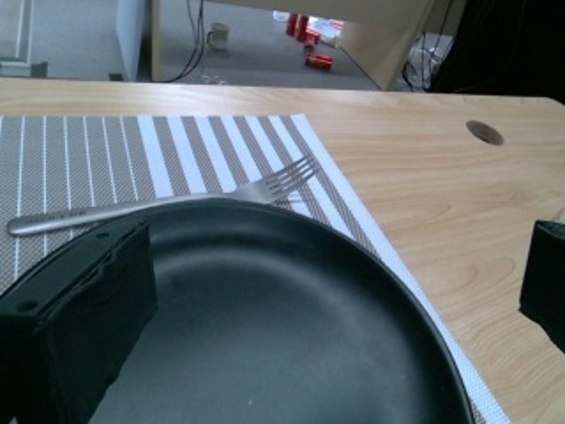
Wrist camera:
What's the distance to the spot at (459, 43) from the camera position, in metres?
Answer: Approx. 1.429 metres
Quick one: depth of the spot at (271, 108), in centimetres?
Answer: Approx. 36.8 centimetres
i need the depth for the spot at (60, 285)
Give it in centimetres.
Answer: Approx. 6.1 centimetres
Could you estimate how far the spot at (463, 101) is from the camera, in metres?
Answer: Approx. 0.497 metres
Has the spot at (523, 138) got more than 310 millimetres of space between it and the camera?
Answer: Yes
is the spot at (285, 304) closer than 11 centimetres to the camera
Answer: No
